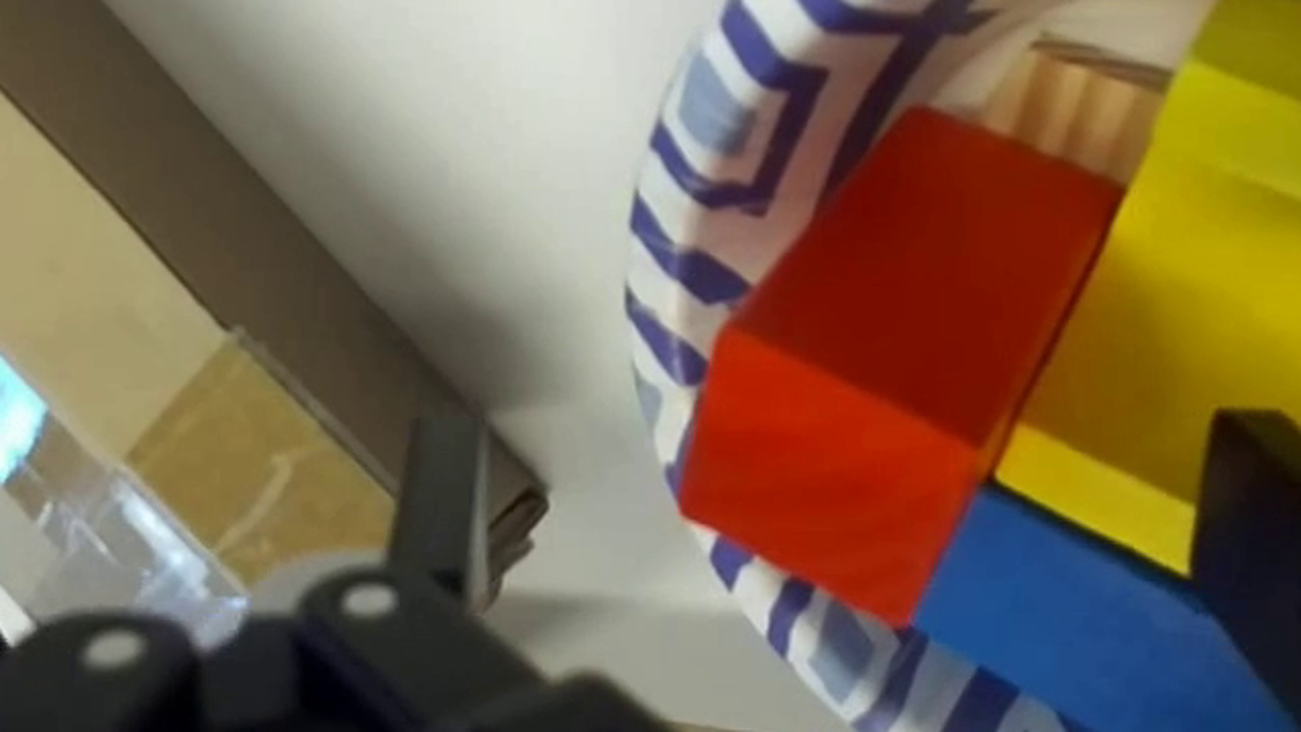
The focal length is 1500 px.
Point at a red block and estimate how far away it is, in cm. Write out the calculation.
Location: (886, 341)
Edge pixels: (761, 283), (1016, 411)
Size in pixels = sqrt((1016 - 761)^2 + (411 - 283)^2) = 285 px
Actual size: about 3.0 cm
Distance = focal length * actual size / size in pixels = 1500 * 3.0 / 285 = 15.8 cm
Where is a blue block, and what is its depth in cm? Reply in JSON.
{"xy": [1049, 606], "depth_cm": 18.9}
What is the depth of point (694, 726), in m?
0.305
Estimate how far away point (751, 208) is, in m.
0.200
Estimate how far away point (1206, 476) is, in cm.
16.2
